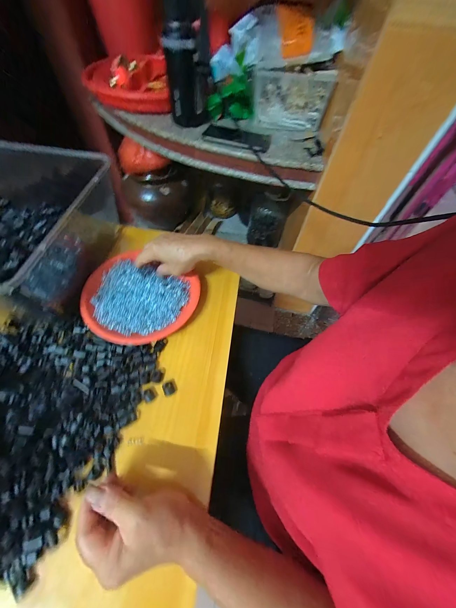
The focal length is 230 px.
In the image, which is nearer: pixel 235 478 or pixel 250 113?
pixel 235 478

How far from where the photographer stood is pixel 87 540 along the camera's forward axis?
205mm

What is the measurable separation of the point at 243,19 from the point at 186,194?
0.610 metres

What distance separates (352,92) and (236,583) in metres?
0.957

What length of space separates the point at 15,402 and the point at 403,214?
81.9 centimetres

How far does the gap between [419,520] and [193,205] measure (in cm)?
128.9

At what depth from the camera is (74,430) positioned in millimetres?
293

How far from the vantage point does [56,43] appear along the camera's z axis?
0.665 meters

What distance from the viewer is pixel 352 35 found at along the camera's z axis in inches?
23.05

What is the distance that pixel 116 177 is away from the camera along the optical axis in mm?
970

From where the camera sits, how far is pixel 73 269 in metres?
0.370

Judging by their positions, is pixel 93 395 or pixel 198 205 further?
pixel 198 205

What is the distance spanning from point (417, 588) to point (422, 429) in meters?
0.084

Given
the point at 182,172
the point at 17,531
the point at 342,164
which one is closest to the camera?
the point at 17,531

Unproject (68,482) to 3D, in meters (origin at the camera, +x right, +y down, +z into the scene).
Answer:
(-0.189, 0.211, 0.271)

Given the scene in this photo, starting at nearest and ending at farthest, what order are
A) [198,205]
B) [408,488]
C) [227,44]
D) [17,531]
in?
[408,488] → [17,531] → [227,44] → [198,205]

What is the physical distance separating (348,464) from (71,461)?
12.22 inches

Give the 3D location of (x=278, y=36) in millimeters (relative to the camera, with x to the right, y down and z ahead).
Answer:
(123, -650, 559)

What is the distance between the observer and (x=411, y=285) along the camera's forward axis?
20.7cm

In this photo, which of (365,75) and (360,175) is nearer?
(365,75)

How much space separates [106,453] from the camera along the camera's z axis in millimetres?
291

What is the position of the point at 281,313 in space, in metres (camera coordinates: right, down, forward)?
(0.235, 0.041, 1.012)

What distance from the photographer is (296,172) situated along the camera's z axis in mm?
573
